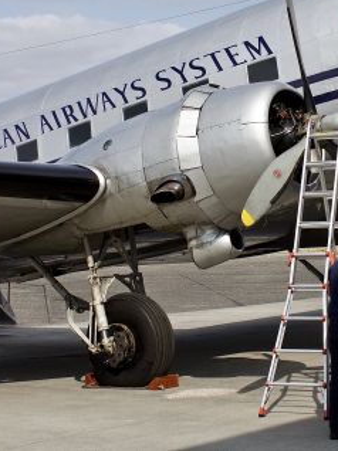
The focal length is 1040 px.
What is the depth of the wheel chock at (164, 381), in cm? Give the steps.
Edges: (146, 386), (179, 379)
True size ~ 35.2 cm
Size in pixels = sqrt((179 - 146)**2 + (386 - 379)**2) = 34 px
Depth = focal length * true size / size in pixels = 1040 * 35.2 / 34 = 1076.7 cm
